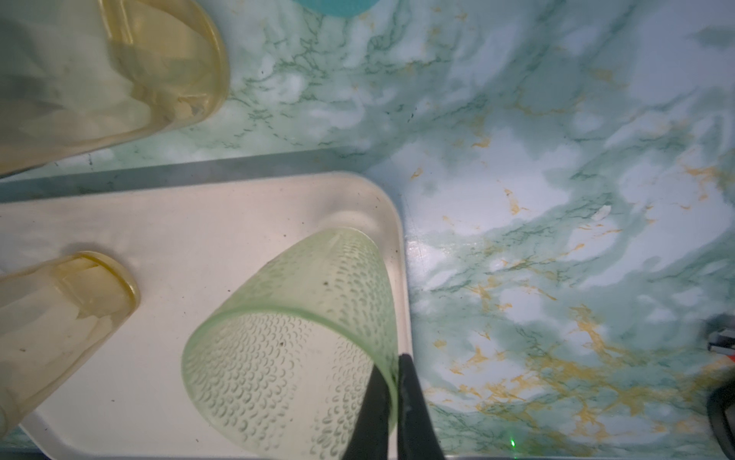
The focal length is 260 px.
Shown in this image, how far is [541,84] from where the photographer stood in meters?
0.130

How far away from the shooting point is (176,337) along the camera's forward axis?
20.6 centimetres

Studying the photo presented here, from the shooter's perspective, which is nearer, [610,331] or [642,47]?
[642,47]

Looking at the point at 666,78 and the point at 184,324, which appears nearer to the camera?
the point at 666,78

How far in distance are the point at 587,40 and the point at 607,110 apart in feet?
0.112

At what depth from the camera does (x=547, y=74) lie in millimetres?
128

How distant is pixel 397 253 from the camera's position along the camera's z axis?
0.160 metres

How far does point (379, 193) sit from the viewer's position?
0.142m

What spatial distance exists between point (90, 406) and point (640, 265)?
0.468m

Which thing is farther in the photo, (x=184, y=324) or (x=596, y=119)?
(x=184, y=324)

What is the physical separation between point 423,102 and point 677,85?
125 mm

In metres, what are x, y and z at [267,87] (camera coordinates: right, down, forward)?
(-0.064, -0.068, 0.138)

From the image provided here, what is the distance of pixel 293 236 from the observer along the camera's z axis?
16.6 cm

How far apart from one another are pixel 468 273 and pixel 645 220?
0.105 meters

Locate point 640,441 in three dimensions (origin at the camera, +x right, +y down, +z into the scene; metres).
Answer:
(0.218, 0.178, 0.222)

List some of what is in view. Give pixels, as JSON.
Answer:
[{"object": "dimpled green short glass", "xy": [294, 338]}]

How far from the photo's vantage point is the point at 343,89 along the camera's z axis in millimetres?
136

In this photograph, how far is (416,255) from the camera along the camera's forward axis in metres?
0.169
